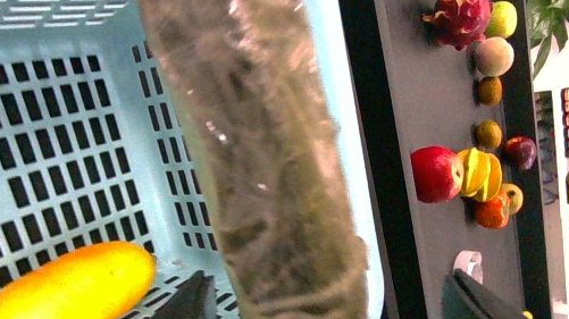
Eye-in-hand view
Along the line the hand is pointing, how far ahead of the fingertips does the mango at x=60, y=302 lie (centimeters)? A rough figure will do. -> Around 14 cm to go.
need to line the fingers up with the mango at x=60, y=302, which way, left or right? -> Easy: left.
